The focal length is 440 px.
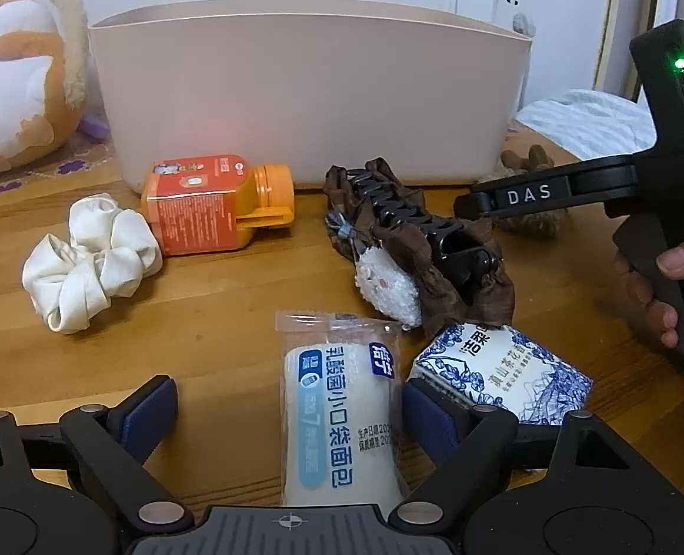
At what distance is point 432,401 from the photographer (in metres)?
0.120

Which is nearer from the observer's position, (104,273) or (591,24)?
(104,273)

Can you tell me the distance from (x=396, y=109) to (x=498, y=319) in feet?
0.490

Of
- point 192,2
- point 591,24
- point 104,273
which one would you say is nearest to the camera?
point 104,273

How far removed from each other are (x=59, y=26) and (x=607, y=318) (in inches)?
17.86

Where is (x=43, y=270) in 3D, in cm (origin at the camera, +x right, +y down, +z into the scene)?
(-13.1, -0.3, 16.2)

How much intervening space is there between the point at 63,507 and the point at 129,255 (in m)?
0.145

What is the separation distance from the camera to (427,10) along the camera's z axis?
378 millimetres

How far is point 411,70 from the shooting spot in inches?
9.31

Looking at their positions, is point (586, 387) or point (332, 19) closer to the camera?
point (586, 387)

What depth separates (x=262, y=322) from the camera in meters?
0.196

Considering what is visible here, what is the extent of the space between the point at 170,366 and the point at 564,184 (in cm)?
19.5

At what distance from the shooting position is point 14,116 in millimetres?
253

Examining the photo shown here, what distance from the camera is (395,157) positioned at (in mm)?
280

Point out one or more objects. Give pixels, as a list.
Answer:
- bread packet [338,412]

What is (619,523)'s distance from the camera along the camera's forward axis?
50 mm

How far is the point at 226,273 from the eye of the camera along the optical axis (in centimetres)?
22.0

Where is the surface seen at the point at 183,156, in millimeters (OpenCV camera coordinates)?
(-94, -73, 245)
